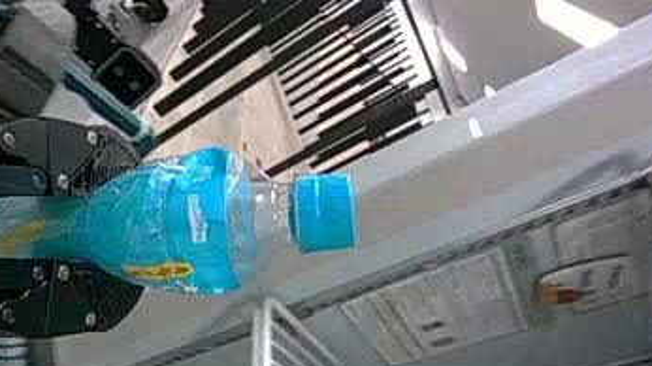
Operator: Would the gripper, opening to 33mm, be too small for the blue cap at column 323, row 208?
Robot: no
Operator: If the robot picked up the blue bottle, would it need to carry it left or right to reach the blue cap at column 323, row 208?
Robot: right
